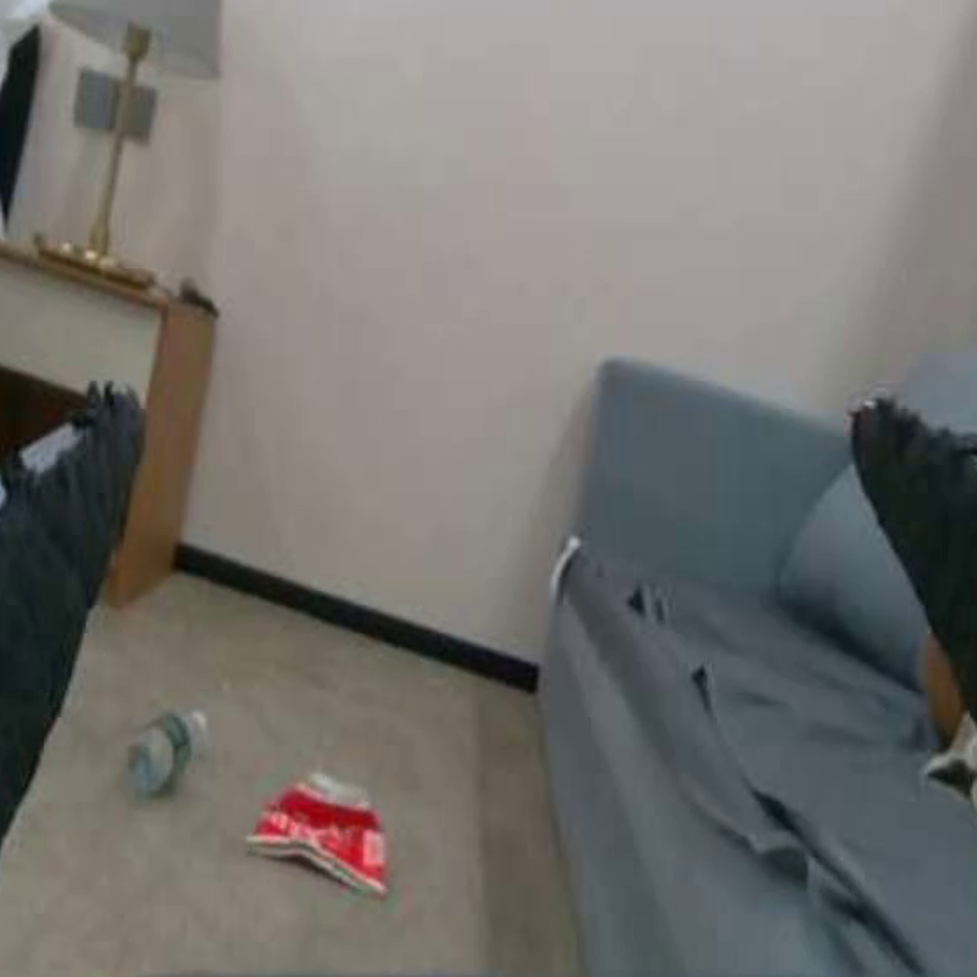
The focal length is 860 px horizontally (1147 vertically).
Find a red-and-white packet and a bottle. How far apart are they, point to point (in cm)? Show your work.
Red-and-white packet: at (320, 823), depth ≈ 106.4 cm
Bottle: at (174, 735), depth ≈ 108.2 cm
Gap across the image ≈ 20.2 cm
Depth gap = 108.2 − 106.4 = 1.8 cm
Distance = √(gap across the image² + depth gap²) = √(20.2² + 1.8²) = 20.3 cm
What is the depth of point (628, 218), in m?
1.864
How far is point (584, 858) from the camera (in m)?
1.014
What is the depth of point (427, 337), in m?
1.893
